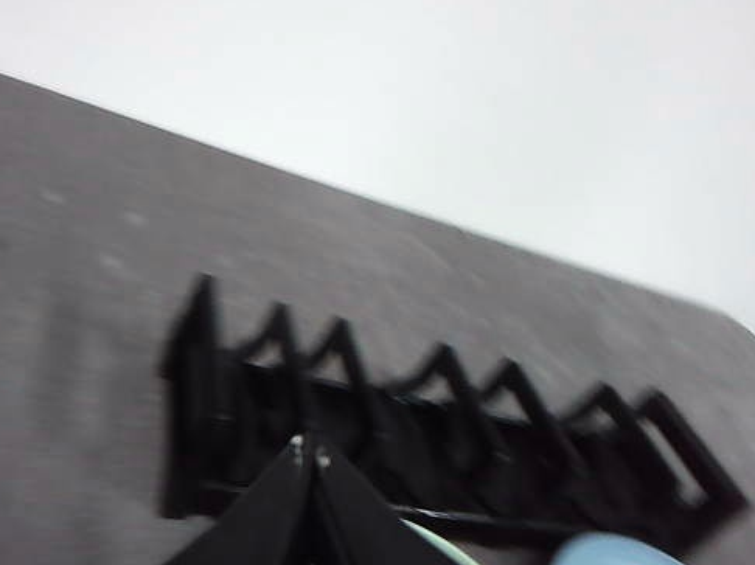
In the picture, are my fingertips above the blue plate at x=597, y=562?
Yes.

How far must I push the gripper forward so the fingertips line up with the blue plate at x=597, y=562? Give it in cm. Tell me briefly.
The blue plate at x=597, y=562 is 26.7 centimeters ahead.

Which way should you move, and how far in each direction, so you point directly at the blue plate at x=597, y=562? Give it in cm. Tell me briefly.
Needs 18.9 centimeters right and 24.3 centimeters down to point at the blue plate at x=597, y=562.

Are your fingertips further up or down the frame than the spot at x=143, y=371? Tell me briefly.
The fingertips are further down in the frame.

